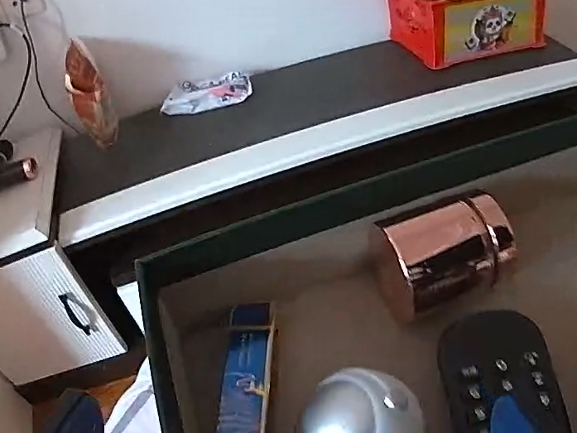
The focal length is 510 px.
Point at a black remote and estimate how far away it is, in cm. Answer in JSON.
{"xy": [505, 352], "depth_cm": 18.2}
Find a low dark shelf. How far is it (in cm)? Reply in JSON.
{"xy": [305, 103], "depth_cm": 96.8}
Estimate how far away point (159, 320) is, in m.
0.191
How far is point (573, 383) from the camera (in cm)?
18.3
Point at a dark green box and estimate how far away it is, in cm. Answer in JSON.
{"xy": [387, 178], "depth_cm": 21.1}
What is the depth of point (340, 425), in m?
0.149
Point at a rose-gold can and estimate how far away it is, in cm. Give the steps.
Location: (441, 252)
Opposite edges: (428, 204), (459, 294)
Apparent size = √((459 − 428)² + (294 − 204)²) = 95 px
True size ≈ 3.9 cm
Depth = focal length × true size ÷ apparent size = 510 × 3.9 ÷ 95 = 20.9 cm
